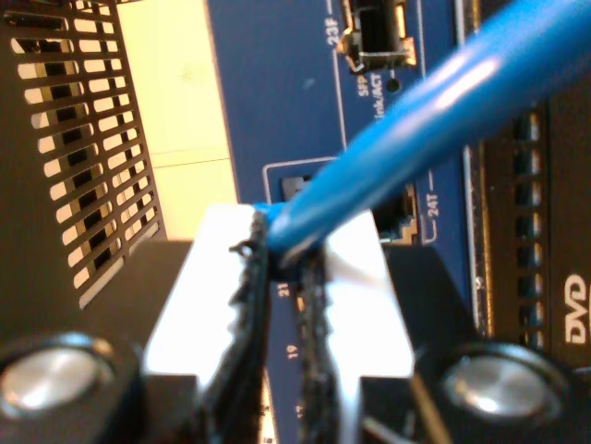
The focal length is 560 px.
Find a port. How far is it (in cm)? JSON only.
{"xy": [374, 43], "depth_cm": 10.1}
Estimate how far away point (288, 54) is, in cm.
10.2
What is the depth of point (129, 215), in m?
0.453
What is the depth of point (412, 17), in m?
0.099
